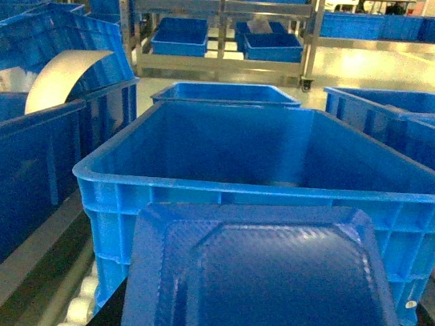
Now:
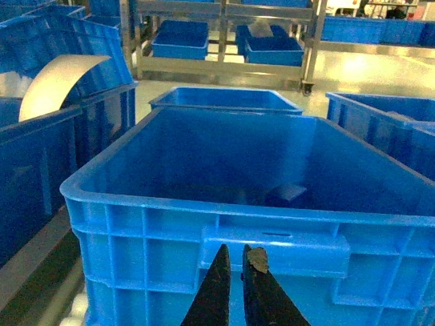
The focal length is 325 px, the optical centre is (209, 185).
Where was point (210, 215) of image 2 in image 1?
[213, 193]
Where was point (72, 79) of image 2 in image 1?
[77, 73]
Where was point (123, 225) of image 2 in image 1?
[132, 204]
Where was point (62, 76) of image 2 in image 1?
[66, 70]
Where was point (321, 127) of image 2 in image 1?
[318, 119]
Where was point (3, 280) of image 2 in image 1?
[15, 263]
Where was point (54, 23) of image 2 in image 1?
[58, 19]
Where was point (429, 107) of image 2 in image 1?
[426, 100]
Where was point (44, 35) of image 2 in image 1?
[48, 31]
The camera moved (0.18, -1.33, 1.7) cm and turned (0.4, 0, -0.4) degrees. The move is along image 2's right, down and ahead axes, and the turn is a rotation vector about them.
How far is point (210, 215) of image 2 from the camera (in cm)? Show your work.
Match in image 1: (213, 193)
Lens distortion: small
With the camera's turn undone = (213, 193) rotated by (-0.4, 0, 0.4) degrees = (213, 195)
Shift in y = 195 - 215 = -20 px
Pixels from centre = 195 - 185 = 10 px
Depth = (focal length × move down - pixels from centre × move ahead) / shift = (325 × (-1.33) - 10 × 1.7) / (-20) = (-432.25 - 17) / (-20) = -449.25 / (-20) = 22.5 cm
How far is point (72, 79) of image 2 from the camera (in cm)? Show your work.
Match in image 1: (77, 73)
Lens distortion: small
With the camera's turn undone = (77, 73) rotated by (-0.4, 0, 0.4) degrees = (78, 75)
Shift in x = 78 - 72 = 6 px, too small to triangulate
Depth by eye ≈ 54.3 cm
